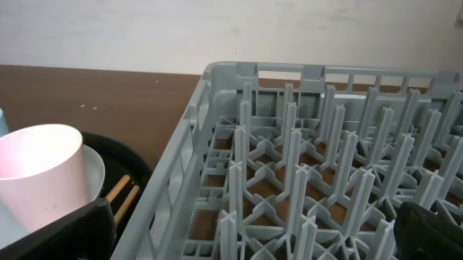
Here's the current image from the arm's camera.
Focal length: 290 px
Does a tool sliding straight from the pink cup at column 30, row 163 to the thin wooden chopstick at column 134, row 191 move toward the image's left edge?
no

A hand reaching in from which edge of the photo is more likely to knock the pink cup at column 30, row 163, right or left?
left

